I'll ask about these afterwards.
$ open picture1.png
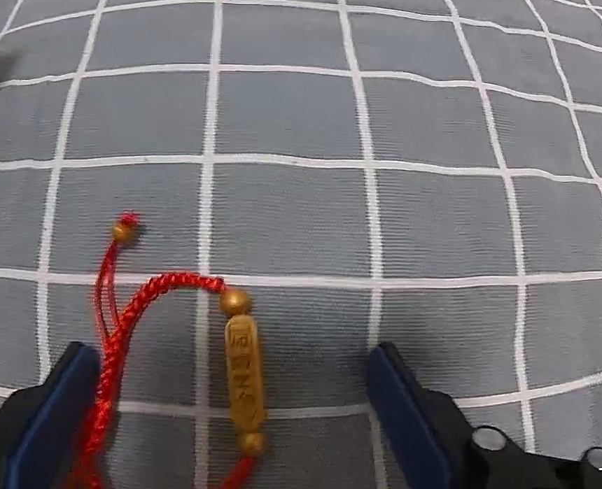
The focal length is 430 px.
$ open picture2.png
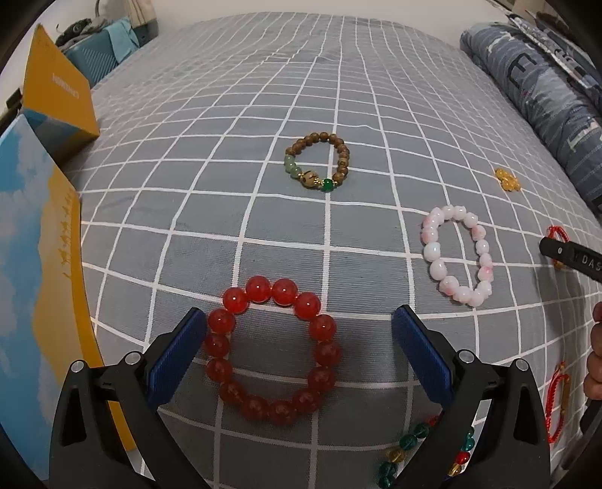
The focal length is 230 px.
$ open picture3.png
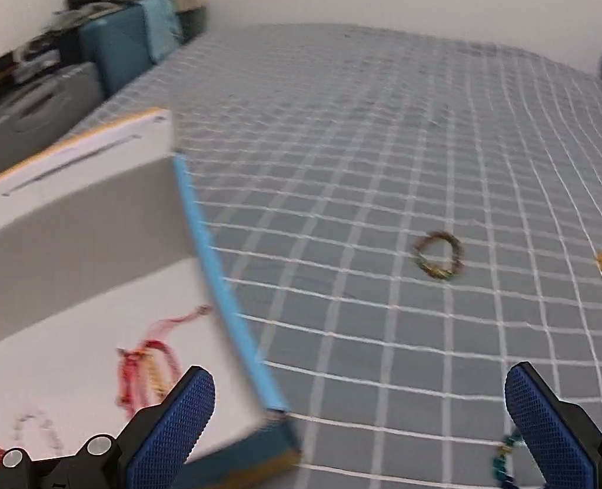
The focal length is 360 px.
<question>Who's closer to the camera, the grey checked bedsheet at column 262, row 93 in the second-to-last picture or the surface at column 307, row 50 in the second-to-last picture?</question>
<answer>The grey checked bedsheet at column 262, row 93 in the second-to-last picture, it seems.</answer>
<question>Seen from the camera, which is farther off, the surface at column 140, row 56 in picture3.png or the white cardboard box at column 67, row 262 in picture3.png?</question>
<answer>The surface at column 140, row 56 in picture3.png is more distant.</answer>
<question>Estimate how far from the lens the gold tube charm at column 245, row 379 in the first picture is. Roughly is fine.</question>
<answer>The camera is 104 millimetres from the gold tube charm at column 245, row 379 in the first picture.</answer>
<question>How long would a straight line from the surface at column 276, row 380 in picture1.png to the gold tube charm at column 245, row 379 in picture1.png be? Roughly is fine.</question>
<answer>Approximately 8 millimetres.</answer>
